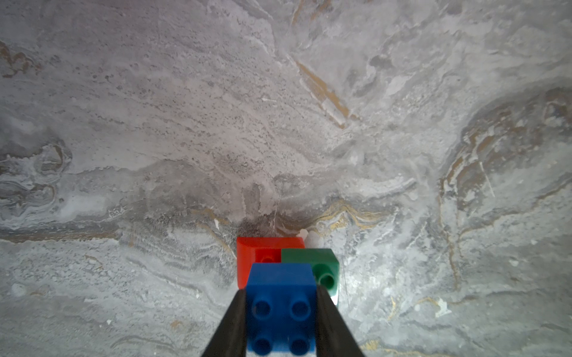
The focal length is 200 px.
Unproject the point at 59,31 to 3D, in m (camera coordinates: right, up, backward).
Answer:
(-0.141, 0.091, -0.128)

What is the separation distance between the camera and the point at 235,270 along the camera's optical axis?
5.70 inches

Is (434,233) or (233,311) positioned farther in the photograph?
(434,233)

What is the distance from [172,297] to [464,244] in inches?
8.41

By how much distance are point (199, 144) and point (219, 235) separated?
61mm

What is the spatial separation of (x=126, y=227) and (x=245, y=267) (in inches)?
3.54

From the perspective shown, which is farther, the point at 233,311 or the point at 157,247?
the point at 157,247

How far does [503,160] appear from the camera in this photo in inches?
5.37

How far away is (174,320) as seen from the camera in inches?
5.87

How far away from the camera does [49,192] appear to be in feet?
0.457

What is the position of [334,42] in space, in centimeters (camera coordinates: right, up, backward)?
(3.4, 8.4, -12.9)

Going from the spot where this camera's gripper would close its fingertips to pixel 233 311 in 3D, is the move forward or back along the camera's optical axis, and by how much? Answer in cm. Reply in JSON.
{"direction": "back", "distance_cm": 1.9}

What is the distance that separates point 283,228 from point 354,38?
0.413ft

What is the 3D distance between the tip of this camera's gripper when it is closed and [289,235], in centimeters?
5.0

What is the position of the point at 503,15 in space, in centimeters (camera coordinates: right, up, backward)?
(14.1, 9.9, -12.7)

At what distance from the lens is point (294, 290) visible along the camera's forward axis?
0.272ft

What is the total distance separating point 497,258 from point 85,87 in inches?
12.02

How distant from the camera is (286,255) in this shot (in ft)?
0.375

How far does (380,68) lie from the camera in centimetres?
13.0

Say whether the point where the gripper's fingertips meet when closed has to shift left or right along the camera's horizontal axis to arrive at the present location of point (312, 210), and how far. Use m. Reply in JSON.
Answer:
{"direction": "right", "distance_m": 0.022}

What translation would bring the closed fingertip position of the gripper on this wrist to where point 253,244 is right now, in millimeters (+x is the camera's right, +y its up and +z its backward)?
(-18, 13, -35)

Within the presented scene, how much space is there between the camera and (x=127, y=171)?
0.452 ft

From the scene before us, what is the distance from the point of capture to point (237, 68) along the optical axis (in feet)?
0.429

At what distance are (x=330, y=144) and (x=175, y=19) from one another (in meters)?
0.125
